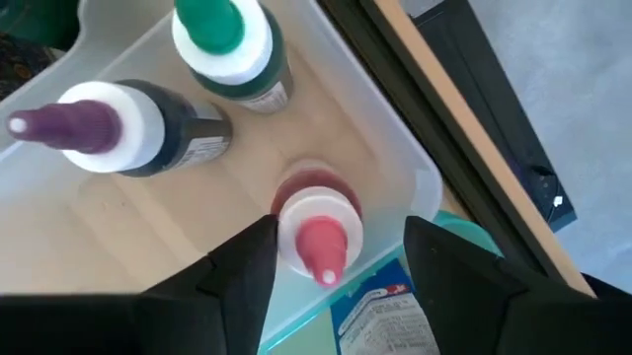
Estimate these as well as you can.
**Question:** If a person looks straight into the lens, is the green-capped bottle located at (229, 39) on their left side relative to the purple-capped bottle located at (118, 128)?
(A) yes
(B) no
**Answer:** A

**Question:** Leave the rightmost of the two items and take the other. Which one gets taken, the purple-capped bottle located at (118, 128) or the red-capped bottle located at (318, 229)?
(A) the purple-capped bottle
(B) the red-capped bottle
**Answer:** A

